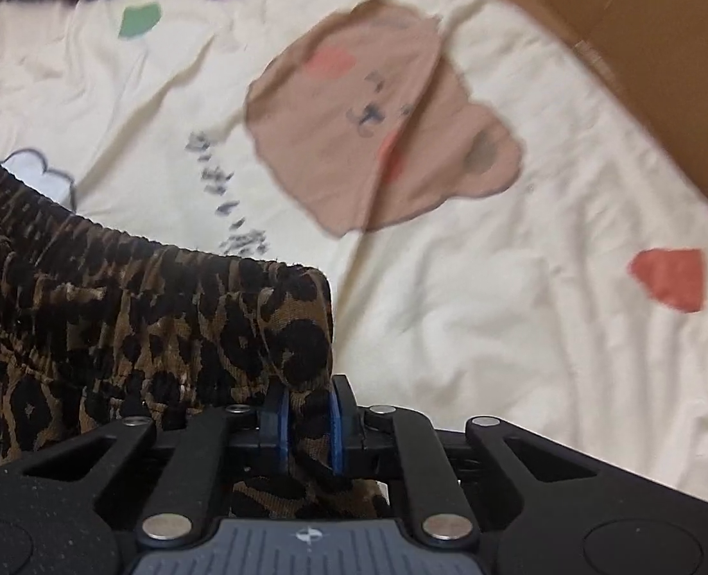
measured depth of the point at [491, 477] (inches)	3.0
measured depth of the point at [610, 296] (inches)	10.7
measured depth of the point at [633, 287] (inches)	10.9
measured depth of the point at [591, 285] (inches)	10.7
measured depth of the point at [346, 184] (inches)	11.1
measured depth of the point at [629, 448] (inches)	9.2
depth to the point at [441, 188] (inches)	11.3
